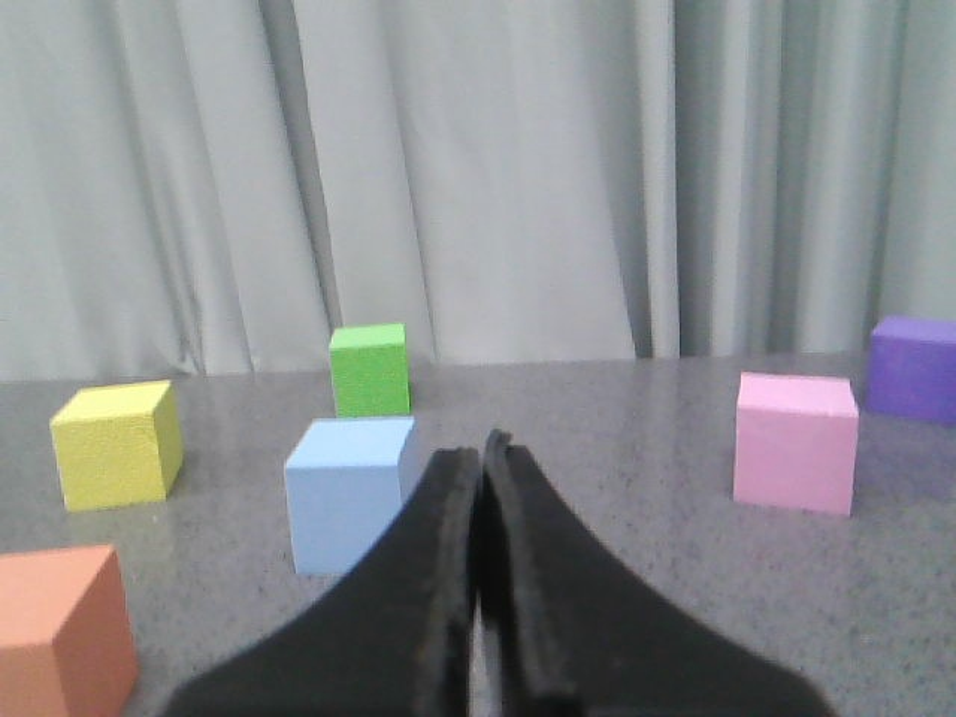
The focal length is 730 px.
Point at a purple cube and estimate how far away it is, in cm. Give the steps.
Pixel: (911, 350)
Endpoints: (910, 418), (916, 319)
Apparent size = sqrt((916 - 910)^2 + (418 - 319)^2) = 99 px
True size: about 7.6 cm
Distance from the camera = focal length * true size / apparent size = 730 * 7.6 / 99 = 56.0 cm
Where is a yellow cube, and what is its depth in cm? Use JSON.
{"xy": [117, 439], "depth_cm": 46.5}
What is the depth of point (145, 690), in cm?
31.3
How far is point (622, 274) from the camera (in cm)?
71.7
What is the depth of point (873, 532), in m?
0.398
